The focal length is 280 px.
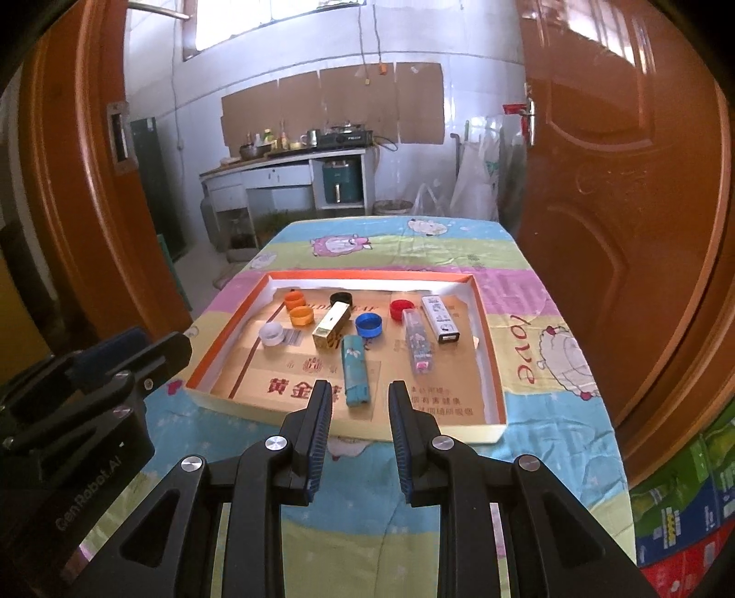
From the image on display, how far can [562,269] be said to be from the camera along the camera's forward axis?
678mm

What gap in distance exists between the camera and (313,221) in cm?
69.9

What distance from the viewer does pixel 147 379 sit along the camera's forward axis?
0.09 m

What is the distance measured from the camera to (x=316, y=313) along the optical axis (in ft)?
1.17

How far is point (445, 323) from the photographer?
313 mm

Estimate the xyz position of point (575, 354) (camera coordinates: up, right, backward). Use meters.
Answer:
(-0.048, 0.258, -0.270)

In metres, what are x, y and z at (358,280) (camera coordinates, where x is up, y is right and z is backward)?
(0.047, -0.006, -0.392)

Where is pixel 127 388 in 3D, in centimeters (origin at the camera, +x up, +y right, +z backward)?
(-2.6, -8.5, -7.4)

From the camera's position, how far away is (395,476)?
19.5cm

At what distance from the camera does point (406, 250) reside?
501 millimetres

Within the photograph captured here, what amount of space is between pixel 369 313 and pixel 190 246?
115.19 inches

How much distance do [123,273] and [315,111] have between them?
6.813ft

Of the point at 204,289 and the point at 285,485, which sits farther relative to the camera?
the point at 204,289

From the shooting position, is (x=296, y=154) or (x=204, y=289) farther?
(x=204, y=289)

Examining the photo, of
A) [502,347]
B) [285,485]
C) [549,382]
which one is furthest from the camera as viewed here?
[502,347]

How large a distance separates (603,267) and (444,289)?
1.524 feet

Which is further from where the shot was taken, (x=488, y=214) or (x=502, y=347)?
(x=488, y=214)

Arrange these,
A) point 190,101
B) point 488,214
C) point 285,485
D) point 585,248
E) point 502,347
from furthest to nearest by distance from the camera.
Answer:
point 190,101
point 488,214
point 585,248
point 502,347
point 285,485

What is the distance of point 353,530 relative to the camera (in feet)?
0.53

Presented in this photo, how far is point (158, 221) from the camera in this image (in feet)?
6.82

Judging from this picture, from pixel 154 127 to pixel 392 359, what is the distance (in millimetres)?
3020

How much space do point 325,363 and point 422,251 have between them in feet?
0.98

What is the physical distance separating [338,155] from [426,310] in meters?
1.45
